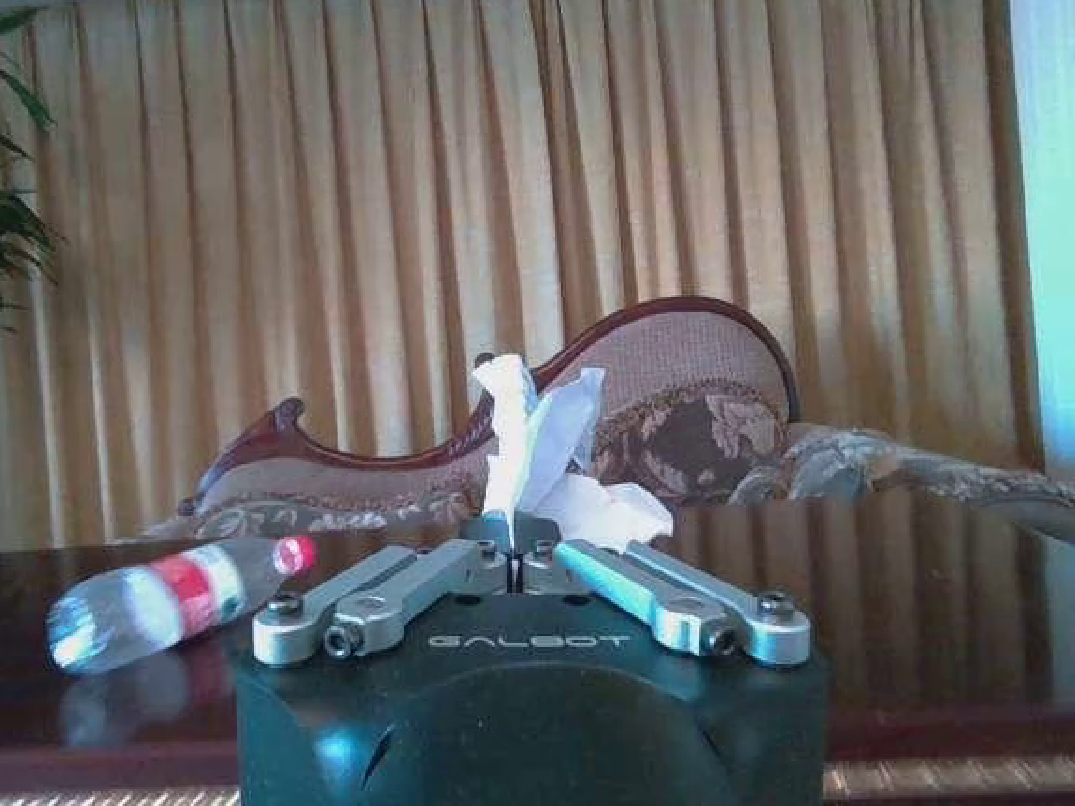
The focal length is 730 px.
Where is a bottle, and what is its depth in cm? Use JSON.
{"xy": [157, 604], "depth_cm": 51.0}
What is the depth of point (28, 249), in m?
2.367
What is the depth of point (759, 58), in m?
2.478
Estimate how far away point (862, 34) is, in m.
2.452
